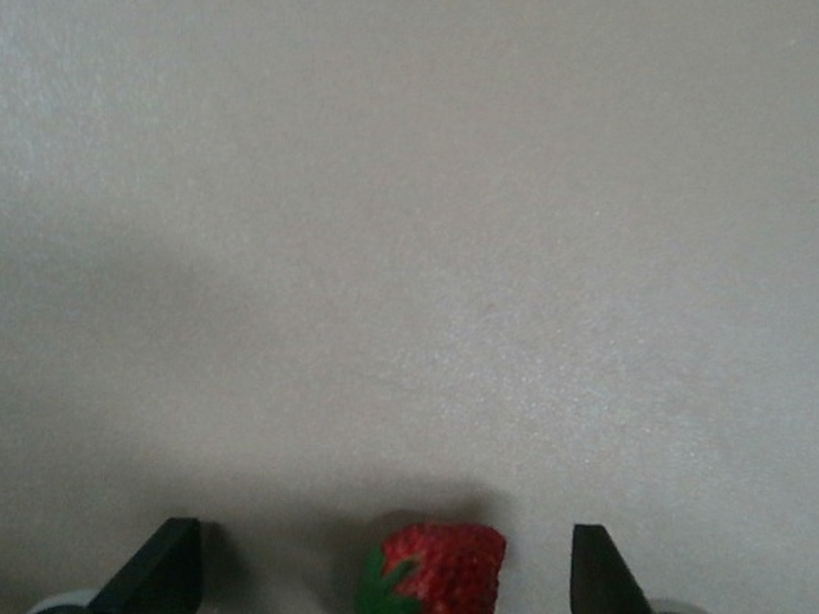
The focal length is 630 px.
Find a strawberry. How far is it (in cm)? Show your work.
Location: (427, 595)
Edges: (362, 582), (494, 606)
Apparent size = √((494 − 362)² + (606 − 582)²) = 134 px
Real size ≈ 3.1 cm
Depth = focal length × real size ÷ apparent size = 630 × 3.1 ÷ 134 = 14.6 cm
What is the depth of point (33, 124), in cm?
13.8
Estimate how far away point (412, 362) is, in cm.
15.9
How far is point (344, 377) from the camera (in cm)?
15.5
